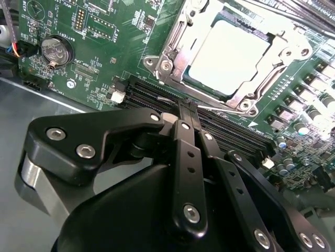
i need the depth for the round coin battery near (x=55, y=50)
Use inches. Leave out the unit.
Answer: 6.0
Report the depth value at the green motherboard near (x=104, y=31). Use inches. Leave out the unit.
Answer: 5.8
For the thin silver lever rod near (x=210, y=106) and the cpu cover near (x=175, y=44), whose distance to the camera is larger?
Answer: thin silver lever rod
Report the point-to-point distance between the cpu cover near (x=175, y=44) and pixel (x=134, y=186). Use inches. Leave out the unit.
Answer: 4.1
Tell me how far into the scene pixel (x=151, y=189) sits, measured from the camera. Use inches. Leave out the unit.
Answer: 3.0
Is pixel (x=43, y=177) more distant from the camera than 2 inches?
Answer: Yes
Find the distance between pixel (x=163, y=142) and the camera. Use inches. Leave out the unit.
Answer: 4.5
What's the depth of pixel (x=330, y=127) in this frame? Use inches. Leave out the unit.
Answer: 7.0
